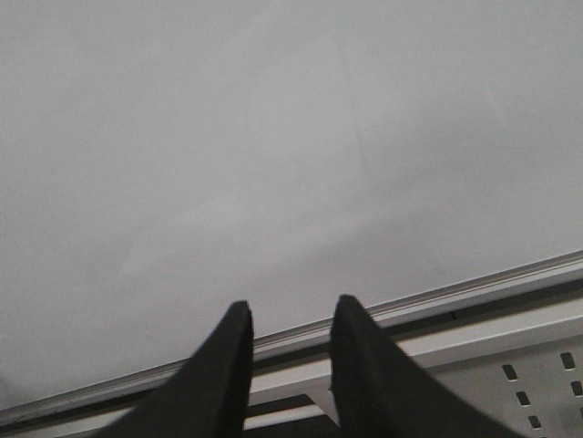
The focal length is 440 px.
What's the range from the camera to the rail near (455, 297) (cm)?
29.3 centimeters
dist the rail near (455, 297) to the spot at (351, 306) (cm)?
21.2 centimeters
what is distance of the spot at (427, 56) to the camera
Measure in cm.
20.1 centimeters
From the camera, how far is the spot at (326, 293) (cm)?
30.2 centimeters
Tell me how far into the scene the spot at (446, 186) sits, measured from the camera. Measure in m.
0.241 meters
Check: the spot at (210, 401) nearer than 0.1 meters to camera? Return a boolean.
True
